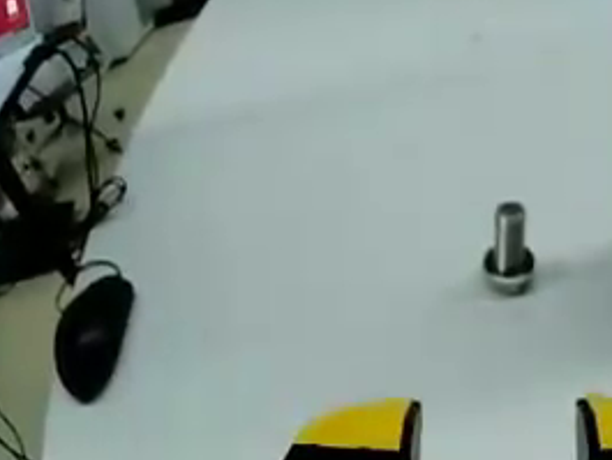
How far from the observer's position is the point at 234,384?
0.330 metres

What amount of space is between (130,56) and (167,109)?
3274 millimetres

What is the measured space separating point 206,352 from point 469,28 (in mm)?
576

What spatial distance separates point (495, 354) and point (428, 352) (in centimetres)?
4.3

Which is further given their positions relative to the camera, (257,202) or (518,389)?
(257,202)

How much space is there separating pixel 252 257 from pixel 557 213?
0.255 metres

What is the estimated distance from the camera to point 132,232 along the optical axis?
483 mm

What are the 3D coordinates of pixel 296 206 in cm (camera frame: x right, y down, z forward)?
(-0.8, -2.0, 44.4)

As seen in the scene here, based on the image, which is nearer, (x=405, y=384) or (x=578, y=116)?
(x=405, y=384)

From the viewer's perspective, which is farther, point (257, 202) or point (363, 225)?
point (257, 202)

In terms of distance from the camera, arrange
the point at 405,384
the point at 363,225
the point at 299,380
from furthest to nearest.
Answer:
the point at 363,225 → the point at 299,380 → the point at 405,384

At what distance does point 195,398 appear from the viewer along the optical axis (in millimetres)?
330

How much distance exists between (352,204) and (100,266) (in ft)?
0.851

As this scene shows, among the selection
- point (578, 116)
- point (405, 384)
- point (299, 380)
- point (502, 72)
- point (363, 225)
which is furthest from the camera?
point (502, 72)

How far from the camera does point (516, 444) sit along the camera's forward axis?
244mm

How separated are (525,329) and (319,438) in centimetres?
24.3

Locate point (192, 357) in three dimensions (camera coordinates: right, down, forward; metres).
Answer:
(-0.090, 0.093, 0.356)

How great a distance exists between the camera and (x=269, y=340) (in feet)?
1.145

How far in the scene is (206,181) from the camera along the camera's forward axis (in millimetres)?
510

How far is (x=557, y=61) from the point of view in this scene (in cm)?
53.0

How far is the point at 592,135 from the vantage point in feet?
1.358

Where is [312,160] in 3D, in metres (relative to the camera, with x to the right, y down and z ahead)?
(0.006, -0.068, 0.491)

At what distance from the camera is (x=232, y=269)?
409mm
